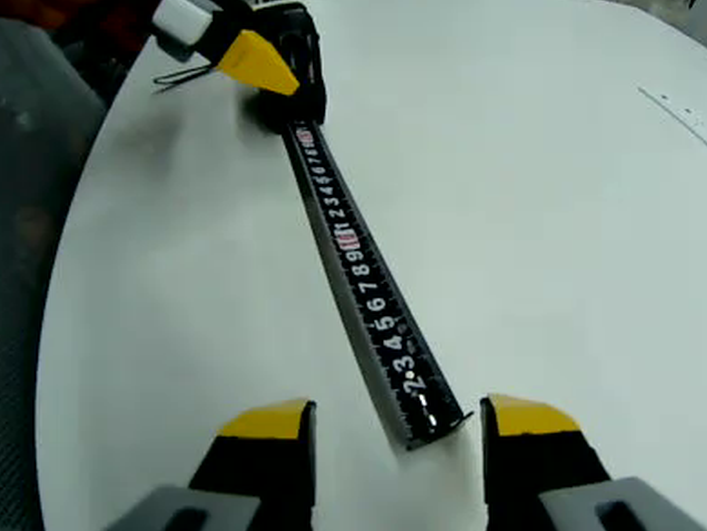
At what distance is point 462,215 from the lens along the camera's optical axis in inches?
8.25

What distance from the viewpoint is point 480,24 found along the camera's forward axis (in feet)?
1.384

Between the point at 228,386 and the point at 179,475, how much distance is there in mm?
47

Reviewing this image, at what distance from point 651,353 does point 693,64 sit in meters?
0.680

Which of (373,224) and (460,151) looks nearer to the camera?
(373,224)

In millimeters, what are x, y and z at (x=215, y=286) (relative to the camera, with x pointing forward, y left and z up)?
(190, 72, -11)

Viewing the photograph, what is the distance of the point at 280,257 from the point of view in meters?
0.199

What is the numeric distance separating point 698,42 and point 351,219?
3.525 feet

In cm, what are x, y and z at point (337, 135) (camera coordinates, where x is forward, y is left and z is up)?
(26.3, 1.3, 9.2)

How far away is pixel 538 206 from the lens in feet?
0.692

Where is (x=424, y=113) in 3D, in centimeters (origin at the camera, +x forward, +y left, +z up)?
(27.7, -5.3, 11.7)

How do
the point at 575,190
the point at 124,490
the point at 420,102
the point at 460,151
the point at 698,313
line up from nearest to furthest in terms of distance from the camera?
the point at 124,490 < the point at 698,313 < the point at 575,190 < the point at 460,151 < the point at 420,102

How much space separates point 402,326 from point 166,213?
6.56 inches

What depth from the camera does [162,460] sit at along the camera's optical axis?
0.446 feet

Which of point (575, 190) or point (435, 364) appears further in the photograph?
point (575, 190)

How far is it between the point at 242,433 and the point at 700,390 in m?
0.209

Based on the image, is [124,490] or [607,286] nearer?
[124,490]

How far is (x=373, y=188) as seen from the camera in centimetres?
22.6

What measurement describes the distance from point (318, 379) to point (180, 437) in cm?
6.8

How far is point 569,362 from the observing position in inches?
5.96

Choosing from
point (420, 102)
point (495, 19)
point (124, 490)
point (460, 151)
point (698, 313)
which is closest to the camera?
point (124, 490)

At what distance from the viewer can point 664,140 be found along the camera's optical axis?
25.7 cm

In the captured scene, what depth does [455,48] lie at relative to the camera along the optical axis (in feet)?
1.193
